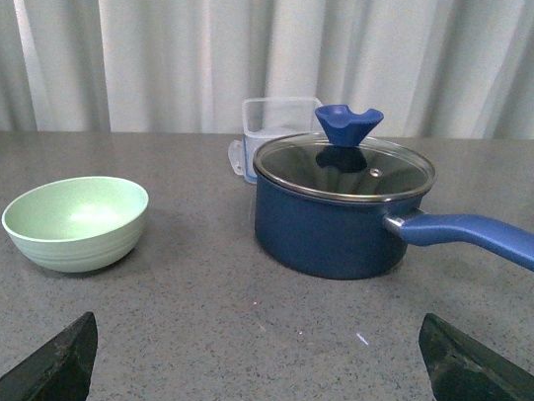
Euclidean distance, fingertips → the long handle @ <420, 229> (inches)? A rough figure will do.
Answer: I estimate 10 inches.
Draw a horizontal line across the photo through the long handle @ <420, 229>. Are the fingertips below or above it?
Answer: The fingertips appear below the long handle @ <420, 229> in the photo.
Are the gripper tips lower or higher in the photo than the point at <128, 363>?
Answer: In the photo, the gripper tips appear higher than the point at <128, 363>.
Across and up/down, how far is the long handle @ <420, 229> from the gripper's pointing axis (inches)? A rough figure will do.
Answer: You'd move 6 inches to the right and 3 inches down.
